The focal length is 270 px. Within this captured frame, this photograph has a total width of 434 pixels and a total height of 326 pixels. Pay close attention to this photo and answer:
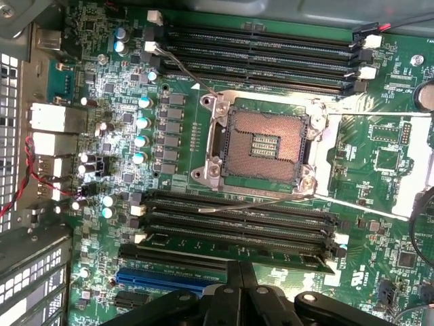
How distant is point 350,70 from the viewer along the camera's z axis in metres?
0.190

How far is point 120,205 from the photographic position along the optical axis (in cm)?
21.3

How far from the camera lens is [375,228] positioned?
0.202m

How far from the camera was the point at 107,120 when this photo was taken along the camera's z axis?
0.679ft

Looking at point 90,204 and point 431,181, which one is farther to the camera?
point 90,204

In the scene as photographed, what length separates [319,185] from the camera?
0.194 meters

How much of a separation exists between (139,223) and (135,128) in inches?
2.85

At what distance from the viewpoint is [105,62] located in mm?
202

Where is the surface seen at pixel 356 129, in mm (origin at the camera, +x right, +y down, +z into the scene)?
(104, -27, 198)

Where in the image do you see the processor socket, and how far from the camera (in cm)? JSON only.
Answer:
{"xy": [264, 147], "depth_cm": 20.2}

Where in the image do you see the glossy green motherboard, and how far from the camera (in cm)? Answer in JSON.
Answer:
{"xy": [380, 204], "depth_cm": 20.2}

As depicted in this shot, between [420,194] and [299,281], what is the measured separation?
0.107m

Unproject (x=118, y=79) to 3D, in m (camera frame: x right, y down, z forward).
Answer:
(-0.075, -0.066, 0.204)

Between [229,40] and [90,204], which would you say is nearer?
[229,40]

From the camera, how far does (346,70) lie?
0.190 metres

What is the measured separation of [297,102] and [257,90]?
0.100 ft

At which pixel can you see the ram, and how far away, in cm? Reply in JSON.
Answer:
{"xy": [238, 243], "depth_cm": 20.8}

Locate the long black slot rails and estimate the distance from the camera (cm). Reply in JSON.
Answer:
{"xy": [238, 218], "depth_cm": 20.7}

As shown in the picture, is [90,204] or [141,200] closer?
[141,200]

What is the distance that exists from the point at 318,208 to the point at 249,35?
13.8 cm

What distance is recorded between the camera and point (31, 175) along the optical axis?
0.189 metres
